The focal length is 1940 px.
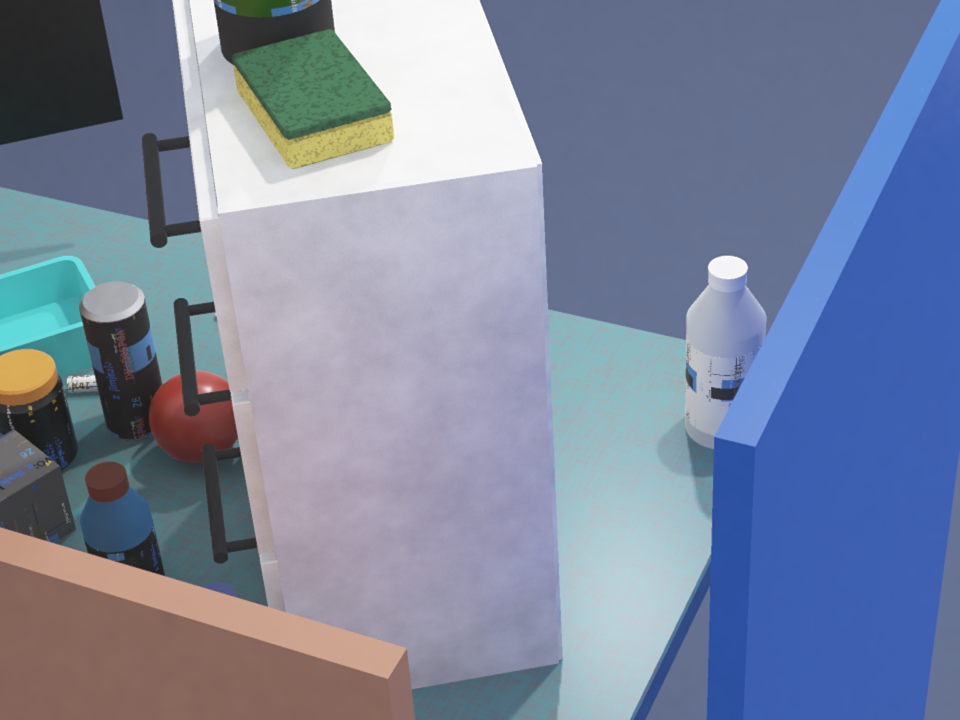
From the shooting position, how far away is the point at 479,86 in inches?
48.09

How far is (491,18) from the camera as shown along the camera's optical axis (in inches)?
151.33

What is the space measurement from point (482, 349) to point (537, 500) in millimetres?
140

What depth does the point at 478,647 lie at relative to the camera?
139.1 cm

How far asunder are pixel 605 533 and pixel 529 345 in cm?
33.2

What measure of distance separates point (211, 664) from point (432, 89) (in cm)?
43.9

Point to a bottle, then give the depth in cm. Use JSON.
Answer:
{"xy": [720, 346], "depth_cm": 152.0}

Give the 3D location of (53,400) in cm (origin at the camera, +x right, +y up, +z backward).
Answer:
(-34.4, -3.3, -156.7)

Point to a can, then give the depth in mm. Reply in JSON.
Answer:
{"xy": [121, 356], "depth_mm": 1576}

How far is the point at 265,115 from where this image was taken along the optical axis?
3.852 feet

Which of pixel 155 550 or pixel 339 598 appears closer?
pixel 339 598

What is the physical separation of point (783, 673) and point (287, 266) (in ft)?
1.23

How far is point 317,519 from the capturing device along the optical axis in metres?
1.29

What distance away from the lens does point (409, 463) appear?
1271 millimetres

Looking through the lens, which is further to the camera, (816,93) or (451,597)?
(816,93)

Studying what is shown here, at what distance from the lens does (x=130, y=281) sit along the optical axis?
5.959 ft

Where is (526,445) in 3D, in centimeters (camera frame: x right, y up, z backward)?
(3.1, -5.6, -128.0)

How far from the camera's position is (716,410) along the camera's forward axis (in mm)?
1562

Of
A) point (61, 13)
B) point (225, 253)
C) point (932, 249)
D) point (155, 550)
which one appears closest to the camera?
point (225, 253)
